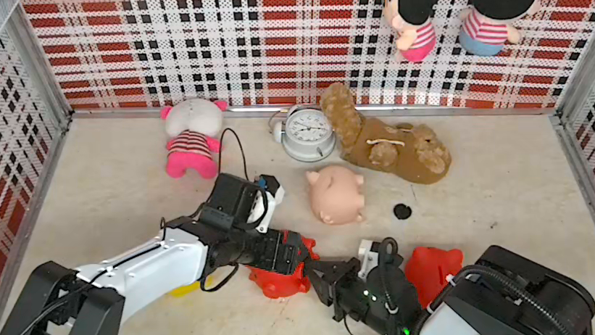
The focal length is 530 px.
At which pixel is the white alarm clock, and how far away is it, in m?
(304, 133), 1.142 m
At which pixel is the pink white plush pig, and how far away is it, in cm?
(192, 146), 107.8 cm
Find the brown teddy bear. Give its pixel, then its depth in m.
(407, 151), 1.041 m
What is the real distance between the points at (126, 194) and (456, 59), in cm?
78.1
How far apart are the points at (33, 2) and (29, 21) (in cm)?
4.8
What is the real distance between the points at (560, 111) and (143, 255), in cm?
106.6
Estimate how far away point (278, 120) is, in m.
1.170
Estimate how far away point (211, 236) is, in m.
0.683
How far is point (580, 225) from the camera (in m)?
1.049
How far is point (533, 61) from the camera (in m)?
1.183
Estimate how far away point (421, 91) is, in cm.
127.8
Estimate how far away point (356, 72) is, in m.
1.232
